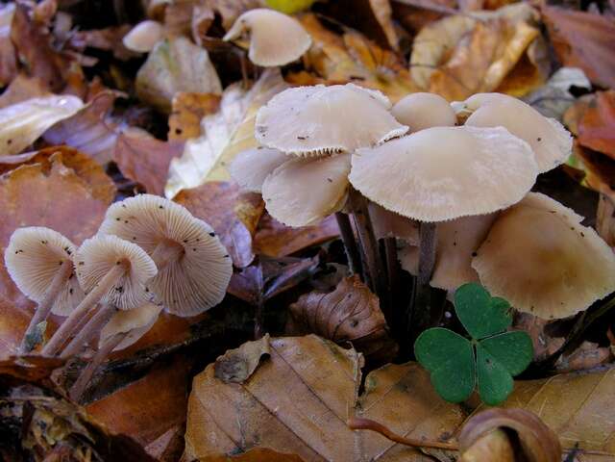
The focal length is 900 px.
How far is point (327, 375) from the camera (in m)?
0.203
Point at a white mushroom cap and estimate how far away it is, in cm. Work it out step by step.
Position in the image: (445, 171)
Edges: (349, 177), (535, 167)
Apparent span = sqrt((535 - 349)^2 + (177 - 167)^2) = 186 px
Real span: about 3.7 cm
Distance from the camera = focal length * real span / apparent span = 900 * 3.7 / 186 = 17.9 cm
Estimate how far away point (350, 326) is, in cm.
21.4
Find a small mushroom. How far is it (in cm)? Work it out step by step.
Position in the image: (326, 120)
Edges: (255, 126), (405, 126)
Apparent span = 405 - 255 = 150 px
Real span: about 3.3 cm
Distance from the camera = focal length * real span / apparent span = 900 * 3.3 / 150 = 19.8 cm
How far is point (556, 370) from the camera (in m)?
0.212
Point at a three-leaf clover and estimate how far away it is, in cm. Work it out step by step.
Position in the image: (476, 351)
Edges: (450, 400), (501, 298)
Apparent span = sqrt((501 - 450)^2 + (400 - 298)^2) = 114 px
Real span: about 2.5 cm
Distance from the camera = focal length * real span / apparent span = 900 * 2.5 / 114 = 19.7 cm
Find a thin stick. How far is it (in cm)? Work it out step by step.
Position in the image: (395, 436)
Edges: (346, 422), (458, 449)
Apparent span = sqrt((458 - 346)^2 + (449 - 422)^2) = 115 px
Real span: about 2.3 cm
Distance from the camera = focal length * real span / apparent span = 900 * 2.3 / 115 = 18.0 cm
